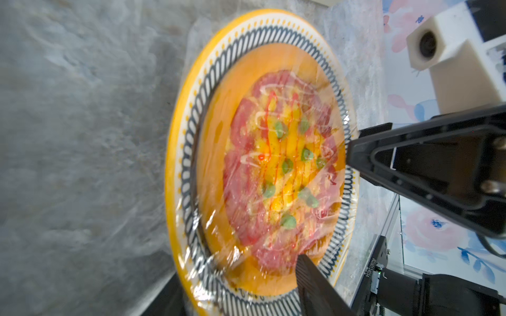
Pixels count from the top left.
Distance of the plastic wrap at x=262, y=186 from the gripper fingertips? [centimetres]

My estimate: 4.3 centimetres.

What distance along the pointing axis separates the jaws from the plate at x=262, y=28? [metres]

Close to 0.069 metres.

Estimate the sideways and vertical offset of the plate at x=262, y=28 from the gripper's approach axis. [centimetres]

The gripper should go 0.8 centimetres to the right and 10.7 centimetres up.

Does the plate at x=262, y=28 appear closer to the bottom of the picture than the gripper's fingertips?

No.

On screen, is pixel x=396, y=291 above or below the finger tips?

In the photo, pixel x=396, y=291 is below the finger tips.

